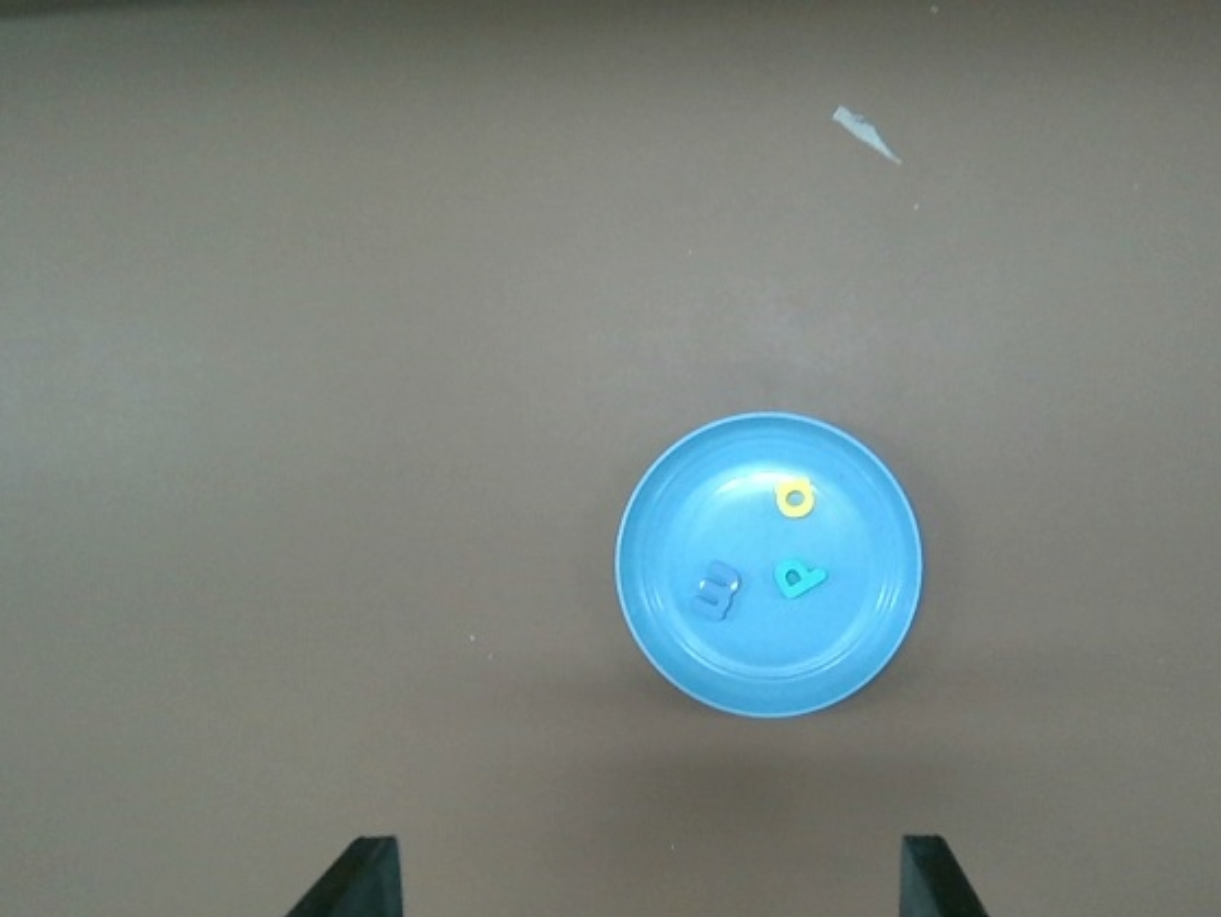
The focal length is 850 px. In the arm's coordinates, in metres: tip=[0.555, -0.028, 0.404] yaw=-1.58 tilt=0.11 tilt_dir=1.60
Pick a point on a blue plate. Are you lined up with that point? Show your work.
Blue plate: at (771, 563)
Spot straight below the gripper: (759, 572)
Gap right in the picture ≈ 0.008 m
Gap up in the picture ≈ 0.006 m
Picture right, in the arm's axes = (cos(yaw), sin(yaw)) = (cos(-1.58), sin(-1.58)) = (-0.009, -1.000)
Picture up, in the arm's axes = (-sin(yaw), cos(yaw)) = (1.000, -0.009)
Move = gap right * picture right + gap up * picture up = 0.008 * (-0.009, -1.000) + 0.006 * (1.000, -0.009) = (0.006, -0.008) m
Target = tip + move = (0.555, -0.028) + (0.006, -0.008) = (0.561, -0.036) m
Length of the move = sqrt(0.006^2 + (-0.008)^2) = 0.010 m
Lined up (within 0.02 m)? 0.010 < 0.02, so yes
